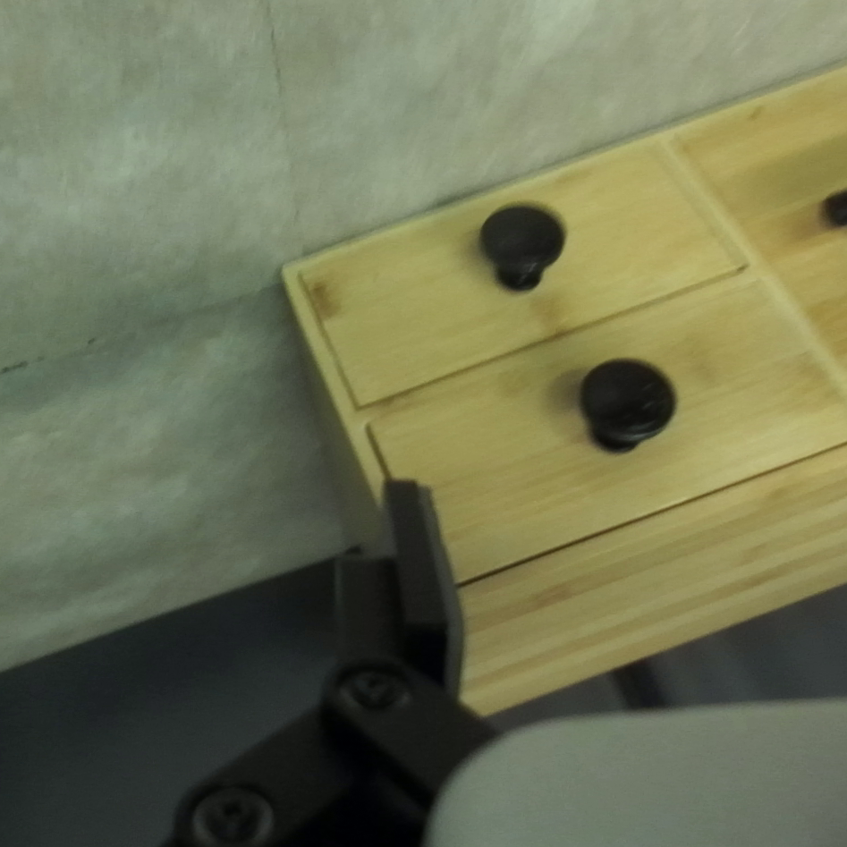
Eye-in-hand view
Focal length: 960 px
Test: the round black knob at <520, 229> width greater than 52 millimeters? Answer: no
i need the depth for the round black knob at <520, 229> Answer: 34.8 centimeters
